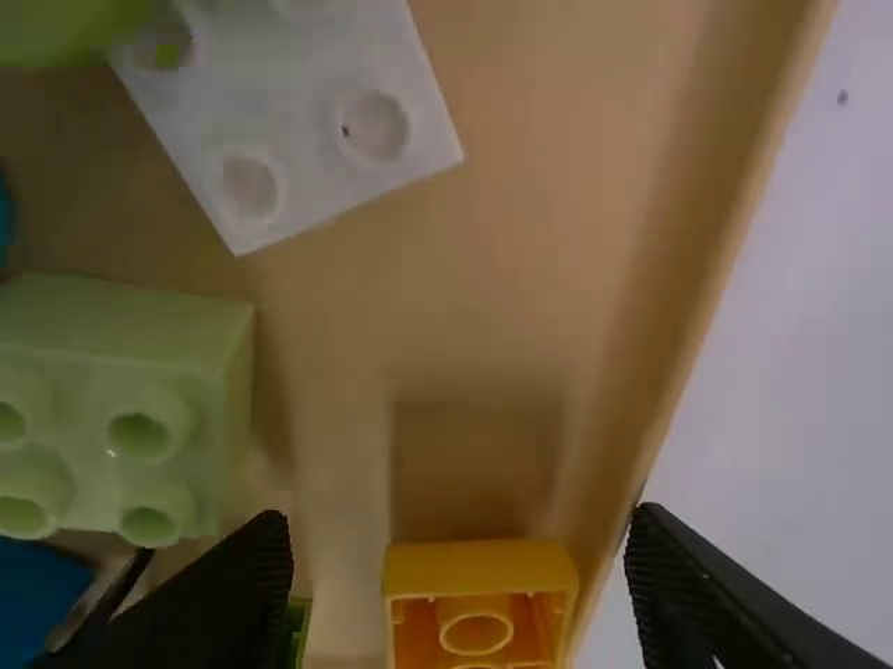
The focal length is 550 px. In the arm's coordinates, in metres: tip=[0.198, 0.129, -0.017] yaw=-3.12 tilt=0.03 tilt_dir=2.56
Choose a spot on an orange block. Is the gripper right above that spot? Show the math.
Orange block: at (477, 570)
Where the gripper would land: (461, 537)
Offset right in the picture ≈ 0.003 m
Offset up in the picture ≈ 0.000 m
Picture right, in the arm's axes = (cos(yaw), sin(yaw)) = (cos(-3.12), sin(-3.12)) = (-1.000, -0.022)
Picture up, in the arm's axes = (-sin(yaw), cos(yaw)) = (0.022, -1.000)
Move = offset right × picture right + offset up × picture up = 0.003 × (-1.000, -0.022) + 0.000 × (0.022, -1.000) = (-0.003, 0.000) m
Goal = tip + move = (0.198, 0.129) + (-0.003, 0.000) = (0.195, 0.129) m
Length of the move = √((-0.003)² + 0.000²) = 0.003 m
Lined up (within 0.02 m)? 0.003 < 0.02, so yes
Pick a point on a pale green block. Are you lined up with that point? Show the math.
Pale green block: at (117, 406)
Where the gripper would land: (461, 537)
Offset right in the picture ≈ -0.041 m
Offset up in the picture ≈ 0.037 m
Picture right, in the arm's axes = (cos(yaw), sin(yaw)) = (cos(-3.12), sin(-3.12)) = (-1.000, -0.022)
Picture up, in the arm's axes = (-sin(yaw), cos(yaw)) = (0.022, -1.000)
Move = offset right × picture right + offset up × picture up = -0.041 × (-1.000, -0.022) + 0.037 × (0.022, -1.000) = (0.042, -0.036) m
Goal = tip + move = (0.198, 0.129) + (0.042, -0.036) = (0.240, 0.093) m
Length of the move = √(0.042² + (-0.036)²) = 0.055 m
Lined up (within 0.02 m)? 0.055 ≥ 0.02, so no
